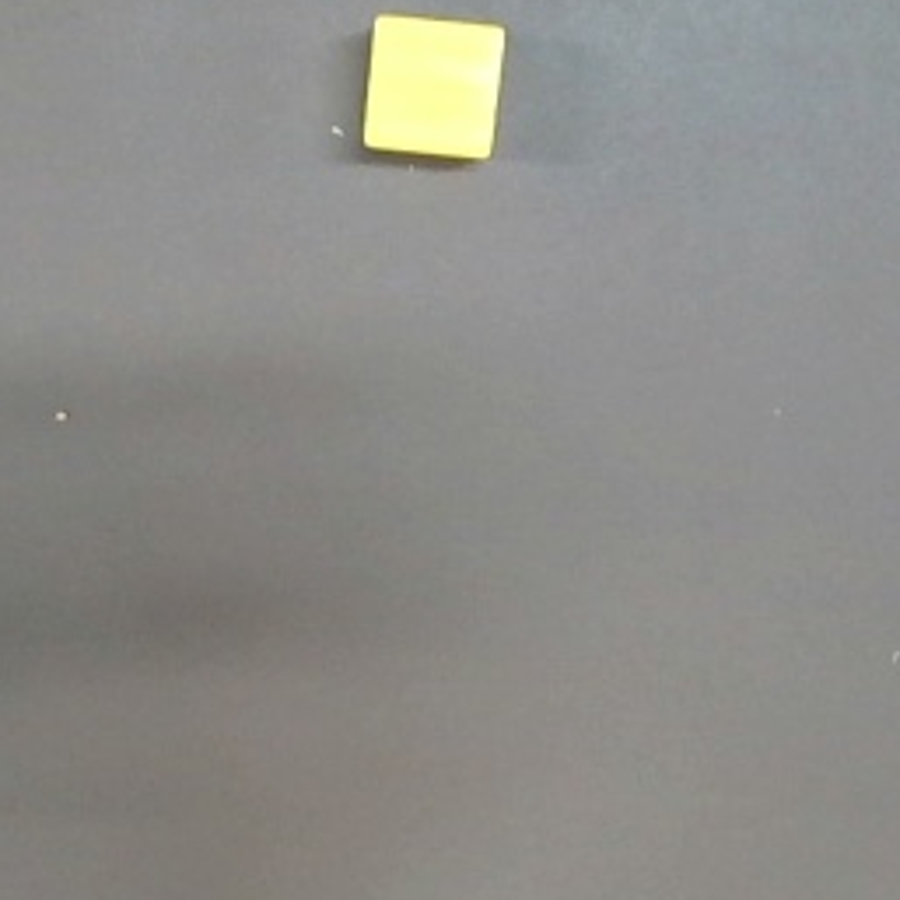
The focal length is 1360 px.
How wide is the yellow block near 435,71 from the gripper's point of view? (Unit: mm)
Just about 51 millimeters.
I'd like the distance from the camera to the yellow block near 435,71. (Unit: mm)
Around 513 millimeters.
